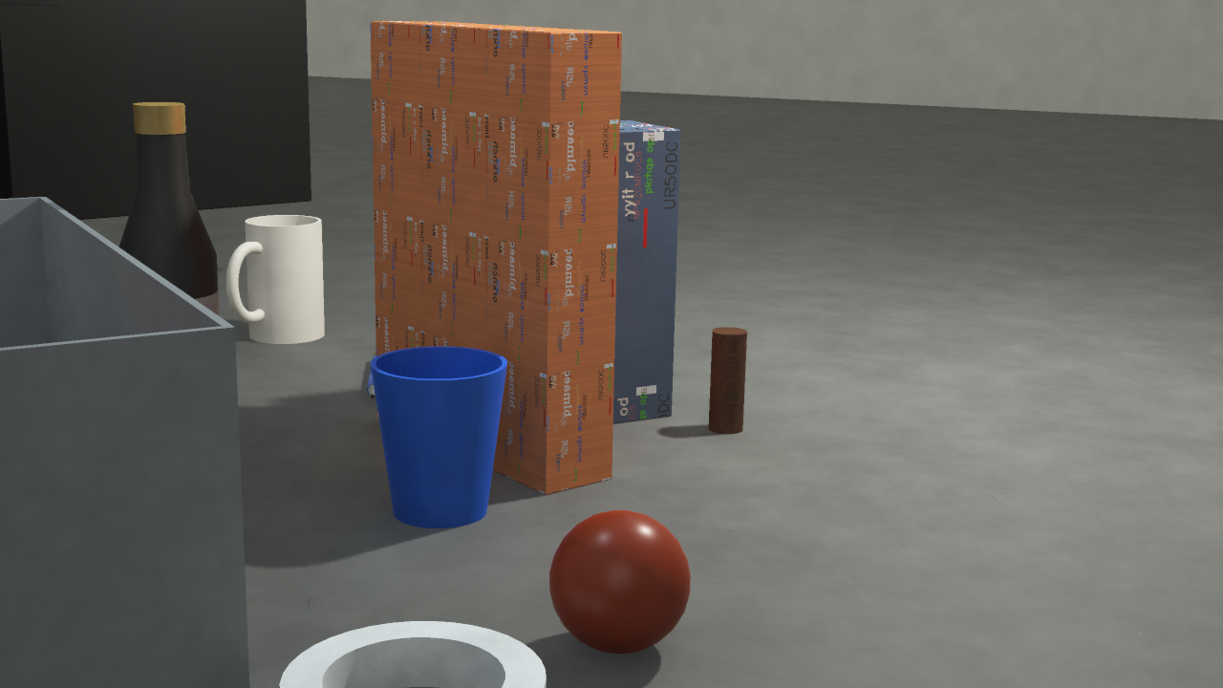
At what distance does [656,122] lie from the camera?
133.88 inches

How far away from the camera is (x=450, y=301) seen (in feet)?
3.130

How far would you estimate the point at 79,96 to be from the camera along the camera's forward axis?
4.333ft

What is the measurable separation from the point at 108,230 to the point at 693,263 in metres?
0.728

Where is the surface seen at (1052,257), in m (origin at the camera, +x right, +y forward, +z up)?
(0.532, 1.758, 0.104)

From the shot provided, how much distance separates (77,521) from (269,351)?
67.3 cm

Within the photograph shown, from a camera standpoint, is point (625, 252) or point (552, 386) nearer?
point (552, 386)

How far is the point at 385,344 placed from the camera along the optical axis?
40.45 inches

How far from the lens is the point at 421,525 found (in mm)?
841

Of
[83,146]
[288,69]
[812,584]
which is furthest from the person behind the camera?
[288,69]

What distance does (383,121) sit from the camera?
98.9 cm

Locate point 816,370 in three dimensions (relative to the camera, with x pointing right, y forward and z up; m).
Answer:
(0.170, 1.211, -0.022)

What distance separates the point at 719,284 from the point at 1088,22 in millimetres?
2737

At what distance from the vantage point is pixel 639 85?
4.389 metres

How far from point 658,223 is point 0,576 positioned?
0.569m

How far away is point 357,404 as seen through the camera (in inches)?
42.67

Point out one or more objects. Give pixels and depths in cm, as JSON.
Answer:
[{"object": "cup", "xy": [439, 431], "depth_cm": 81.9}, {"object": "box", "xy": [504, 224], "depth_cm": 89.4}]

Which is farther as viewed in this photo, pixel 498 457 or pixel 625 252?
pixel 625 252
